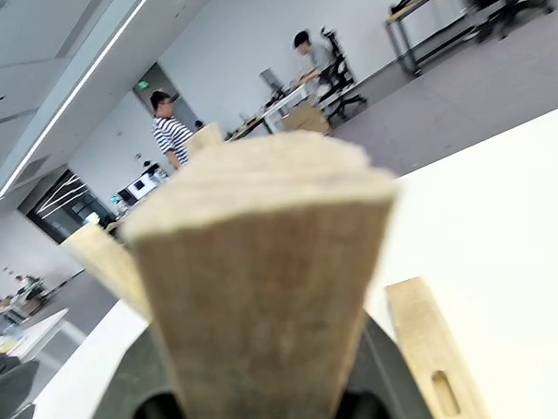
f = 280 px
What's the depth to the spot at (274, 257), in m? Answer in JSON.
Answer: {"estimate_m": 0.04}
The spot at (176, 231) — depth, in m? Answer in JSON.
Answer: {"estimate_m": 0.03}
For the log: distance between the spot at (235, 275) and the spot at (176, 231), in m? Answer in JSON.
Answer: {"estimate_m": 0.01}
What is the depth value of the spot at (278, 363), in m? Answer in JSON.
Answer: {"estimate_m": 0.05}
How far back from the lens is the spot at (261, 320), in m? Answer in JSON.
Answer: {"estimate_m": 0.04}
